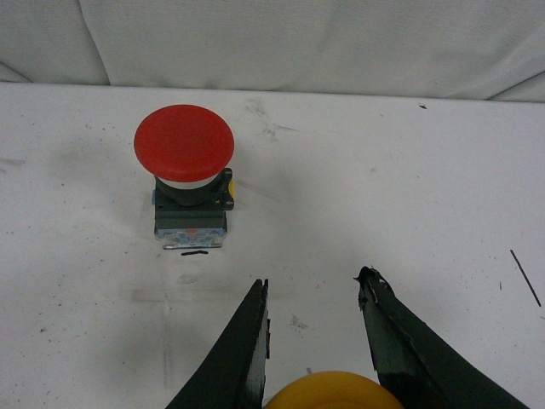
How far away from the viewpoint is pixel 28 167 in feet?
0.647

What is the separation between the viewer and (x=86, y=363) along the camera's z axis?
0.502 ft

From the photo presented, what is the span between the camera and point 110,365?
0.505 ft

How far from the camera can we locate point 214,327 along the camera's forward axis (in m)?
0.170

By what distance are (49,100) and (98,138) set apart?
1.81 inches

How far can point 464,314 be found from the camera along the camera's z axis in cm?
19.7

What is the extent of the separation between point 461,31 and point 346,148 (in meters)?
0.107

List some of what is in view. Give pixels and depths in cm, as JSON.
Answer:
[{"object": "yellow button", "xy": [332, 390], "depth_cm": 7.1}, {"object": "red-capped button", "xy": [185, 145], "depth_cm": 13.2}]

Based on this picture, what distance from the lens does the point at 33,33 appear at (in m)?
0.189

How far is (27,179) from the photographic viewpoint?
0.193 metres

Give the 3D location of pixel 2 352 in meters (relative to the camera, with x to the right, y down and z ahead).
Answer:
(-0.121, 0.064, 0.150)

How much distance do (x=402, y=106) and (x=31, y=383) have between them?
0.300 metres

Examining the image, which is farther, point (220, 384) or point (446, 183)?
point (446, 183)

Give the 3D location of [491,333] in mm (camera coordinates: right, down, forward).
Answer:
(126, 72, 194)

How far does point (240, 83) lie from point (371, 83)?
0.338 ft

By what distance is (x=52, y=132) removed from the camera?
212mm

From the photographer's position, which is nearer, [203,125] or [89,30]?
[203,125]
